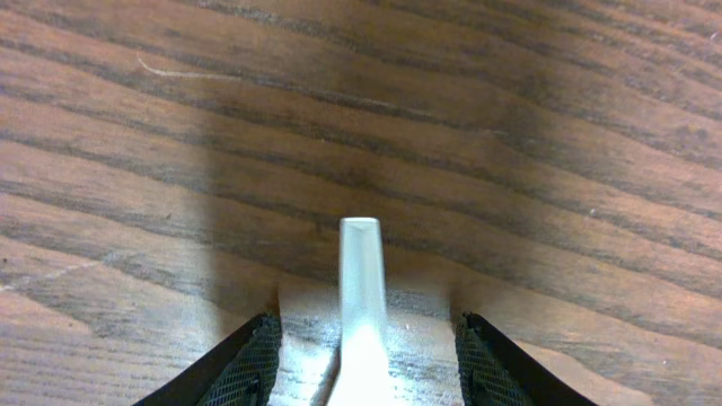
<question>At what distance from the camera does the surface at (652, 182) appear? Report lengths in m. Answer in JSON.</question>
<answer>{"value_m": 0.096}</answer>
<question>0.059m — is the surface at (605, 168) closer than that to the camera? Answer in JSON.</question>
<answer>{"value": false}</answer>
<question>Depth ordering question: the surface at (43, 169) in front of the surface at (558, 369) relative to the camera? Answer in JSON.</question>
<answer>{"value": true}</answer>
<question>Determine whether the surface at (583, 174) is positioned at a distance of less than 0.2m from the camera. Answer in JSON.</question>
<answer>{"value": true}</answer>
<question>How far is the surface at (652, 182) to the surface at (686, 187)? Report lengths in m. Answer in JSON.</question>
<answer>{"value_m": 0.010}</answer>
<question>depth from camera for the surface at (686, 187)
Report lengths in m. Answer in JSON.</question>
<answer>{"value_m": 0.097}</answer>
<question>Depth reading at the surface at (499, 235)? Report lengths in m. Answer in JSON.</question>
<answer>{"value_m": 0.096}</answer>
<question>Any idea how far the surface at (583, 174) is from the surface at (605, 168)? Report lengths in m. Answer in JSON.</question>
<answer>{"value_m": 0.006}</answer>
